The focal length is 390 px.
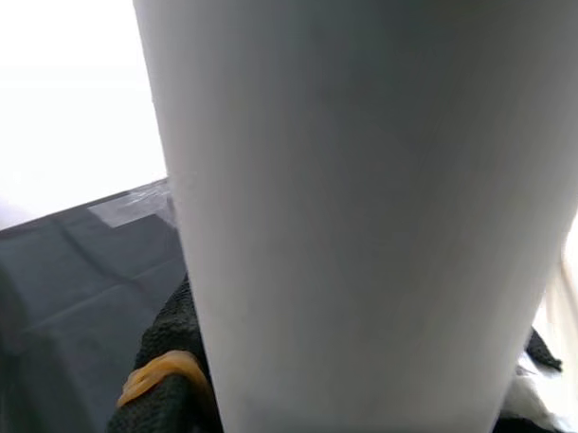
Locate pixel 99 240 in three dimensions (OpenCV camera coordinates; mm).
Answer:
(-159, 20, 323)

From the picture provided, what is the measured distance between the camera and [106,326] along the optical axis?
23.9cm

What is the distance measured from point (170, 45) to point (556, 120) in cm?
4.3

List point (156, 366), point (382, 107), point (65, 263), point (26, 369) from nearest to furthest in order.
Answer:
1. point (382, 107)
2. point (156, 366)
3. point (26, 369)
4. point (65, 263)

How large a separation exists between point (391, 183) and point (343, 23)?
16mm

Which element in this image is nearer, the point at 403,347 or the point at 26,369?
the point at 403,347

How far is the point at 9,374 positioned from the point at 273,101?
0.248m

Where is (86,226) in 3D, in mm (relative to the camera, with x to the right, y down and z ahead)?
(-180, 9, 341)

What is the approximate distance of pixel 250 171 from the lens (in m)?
0.043

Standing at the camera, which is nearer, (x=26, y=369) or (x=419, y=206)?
(x=419, y=206)

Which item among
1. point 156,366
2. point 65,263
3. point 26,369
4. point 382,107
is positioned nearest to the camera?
point 382,107

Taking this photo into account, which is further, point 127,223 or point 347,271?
point 127,223

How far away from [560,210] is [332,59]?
3.5cm

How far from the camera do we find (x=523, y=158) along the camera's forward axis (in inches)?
1.63

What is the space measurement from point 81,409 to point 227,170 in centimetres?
20.4

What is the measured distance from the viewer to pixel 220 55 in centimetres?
4.0

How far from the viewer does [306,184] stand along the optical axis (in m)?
0.042

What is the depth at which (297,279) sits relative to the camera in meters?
0.047

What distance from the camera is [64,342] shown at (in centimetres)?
22.8

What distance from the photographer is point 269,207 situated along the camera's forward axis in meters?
0.044

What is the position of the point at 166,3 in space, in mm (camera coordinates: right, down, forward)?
(-13, -23, 41)

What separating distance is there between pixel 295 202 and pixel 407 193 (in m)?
0.012

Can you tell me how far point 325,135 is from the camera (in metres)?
0.040
